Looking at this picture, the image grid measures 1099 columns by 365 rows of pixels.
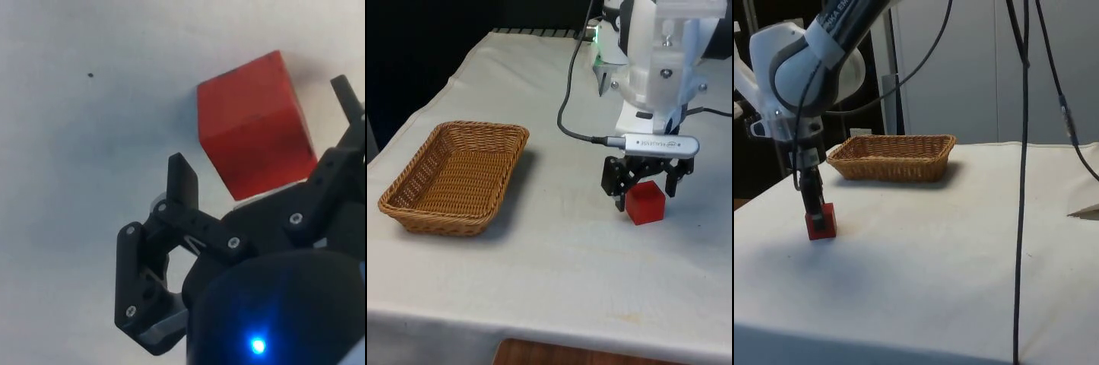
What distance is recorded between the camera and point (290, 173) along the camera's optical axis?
23.5 centimetres

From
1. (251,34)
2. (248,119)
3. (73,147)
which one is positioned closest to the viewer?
(248,119)

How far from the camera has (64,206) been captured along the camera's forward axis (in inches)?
13.02

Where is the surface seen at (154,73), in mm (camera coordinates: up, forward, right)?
(60, 257, -16)

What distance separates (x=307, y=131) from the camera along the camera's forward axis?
0.226 m

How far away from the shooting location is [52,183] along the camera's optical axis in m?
0.315

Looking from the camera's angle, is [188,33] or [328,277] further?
[188,33]

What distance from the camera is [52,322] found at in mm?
437

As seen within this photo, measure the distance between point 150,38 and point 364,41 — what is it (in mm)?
112

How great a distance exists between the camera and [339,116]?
0.275m

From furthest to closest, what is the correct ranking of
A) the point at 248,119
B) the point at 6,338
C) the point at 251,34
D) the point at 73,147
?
the point at 6,338, the point at 73,147, the point at 251,34, the point at 248,119

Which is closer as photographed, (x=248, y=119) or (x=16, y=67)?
(x=248, y=119)

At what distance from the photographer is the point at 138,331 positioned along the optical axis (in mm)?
153

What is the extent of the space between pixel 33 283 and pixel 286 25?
0.291 m

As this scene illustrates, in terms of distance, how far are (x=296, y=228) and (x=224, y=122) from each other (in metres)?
0.103

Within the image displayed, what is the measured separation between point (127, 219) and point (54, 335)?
187 millimetres

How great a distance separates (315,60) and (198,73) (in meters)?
0.064

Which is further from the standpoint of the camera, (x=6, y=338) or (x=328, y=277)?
(x=6, y=338)

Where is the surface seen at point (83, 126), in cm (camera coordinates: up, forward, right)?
(3.4, 28.3, -6.0)

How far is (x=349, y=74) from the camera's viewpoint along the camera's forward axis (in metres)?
0.256

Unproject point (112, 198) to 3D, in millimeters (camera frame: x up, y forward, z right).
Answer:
(-11, 325, -48)

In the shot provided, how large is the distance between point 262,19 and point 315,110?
66mm

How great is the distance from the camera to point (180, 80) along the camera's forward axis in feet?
0.853
